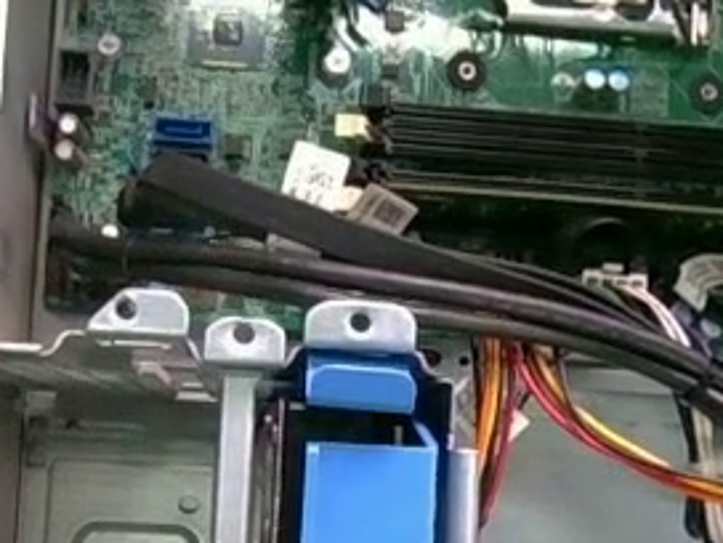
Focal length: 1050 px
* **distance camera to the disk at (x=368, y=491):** 16.0 cm
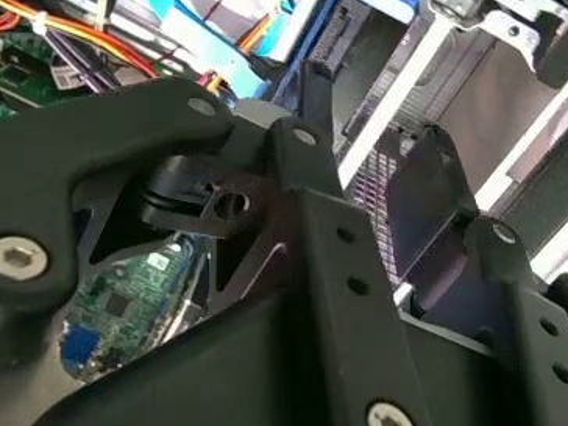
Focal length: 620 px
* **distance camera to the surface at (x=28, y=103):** 33.0 cm
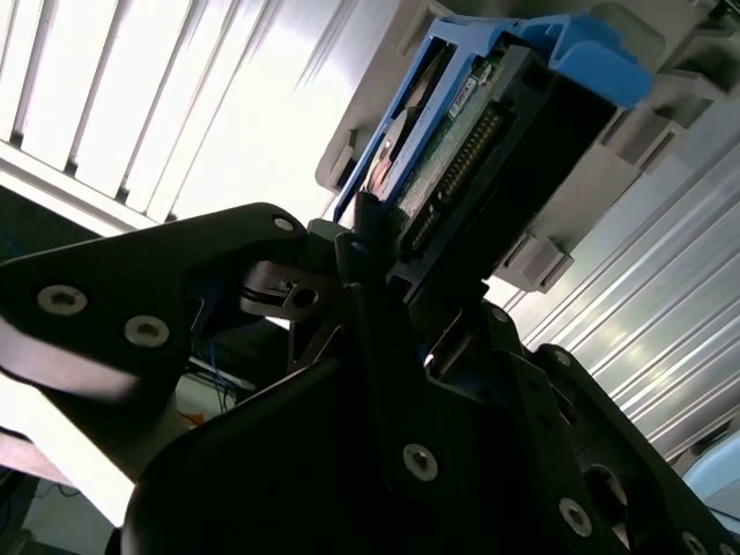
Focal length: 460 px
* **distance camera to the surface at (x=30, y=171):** 34.2 cm
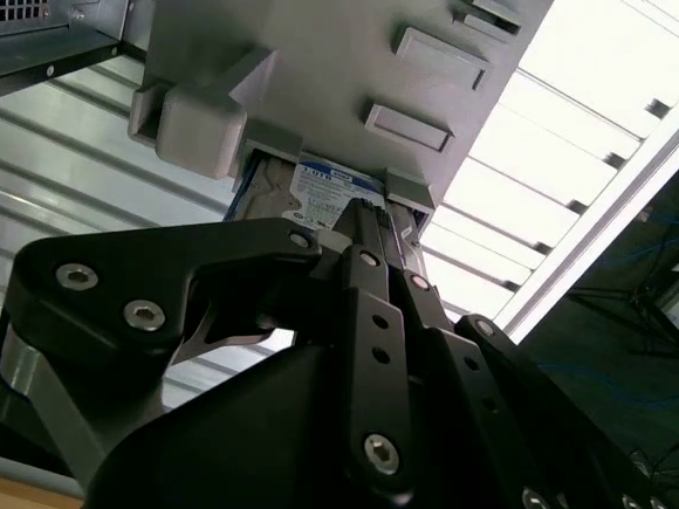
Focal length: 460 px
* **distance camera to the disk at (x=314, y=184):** 27.4 cm
